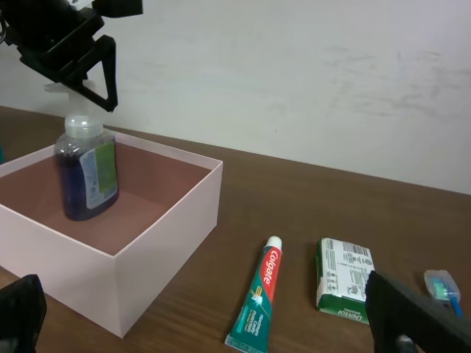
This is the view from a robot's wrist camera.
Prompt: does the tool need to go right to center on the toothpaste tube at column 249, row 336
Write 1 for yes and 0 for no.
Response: 1

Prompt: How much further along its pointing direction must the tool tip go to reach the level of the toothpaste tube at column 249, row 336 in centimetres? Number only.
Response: 11.3

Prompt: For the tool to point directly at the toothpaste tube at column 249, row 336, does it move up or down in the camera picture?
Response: down

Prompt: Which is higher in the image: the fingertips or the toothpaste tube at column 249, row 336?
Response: the fingertips

